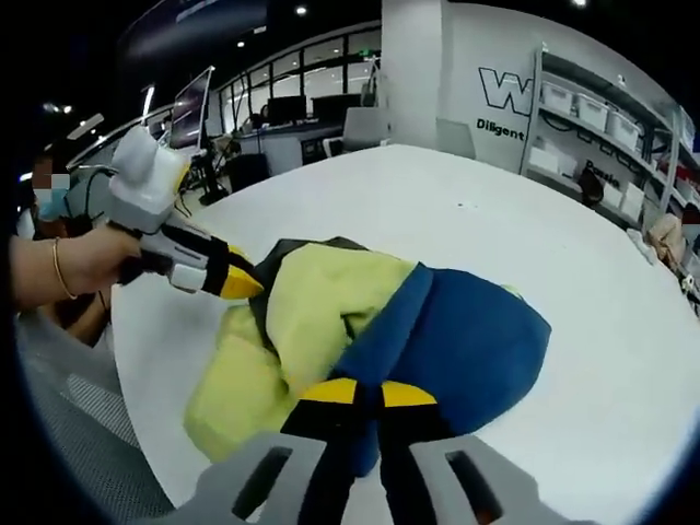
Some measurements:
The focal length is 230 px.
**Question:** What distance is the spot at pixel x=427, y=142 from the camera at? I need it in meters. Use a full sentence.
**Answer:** Looking through the camera, the spot at pixel x=427, y=142 is about 2.050 m away.

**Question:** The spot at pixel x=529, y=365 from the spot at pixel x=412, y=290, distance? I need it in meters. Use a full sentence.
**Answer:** A string stretched from the spot at pixel x=529, y=365 to the spot at pixel x=412, y=290 would measure 0.124 m.

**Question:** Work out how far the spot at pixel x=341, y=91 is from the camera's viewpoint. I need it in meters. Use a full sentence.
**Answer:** The range from the camera to the spot at pixel x=341, y=91 is 2.763 m.

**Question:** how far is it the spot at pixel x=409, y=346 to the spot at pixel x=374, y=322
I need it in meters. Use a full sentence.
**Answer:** The estimated distance from the spot at pixel x=374, y=322 to the spot at pixel x=409, y=346 is 0.032 m.

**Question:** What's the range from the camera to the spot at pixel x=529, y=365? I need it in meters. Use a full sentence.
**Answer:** The camera is separated from the spot at pixel x=529, y=365 by 0.142 m.

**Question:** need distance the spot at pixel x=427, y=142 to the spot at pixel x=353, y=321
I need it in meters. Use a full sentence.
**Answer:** The Euclidean distance from the spot at pixel x=427, y=142 to the spot at pixel x=353, y=321 measures 2.444 m.

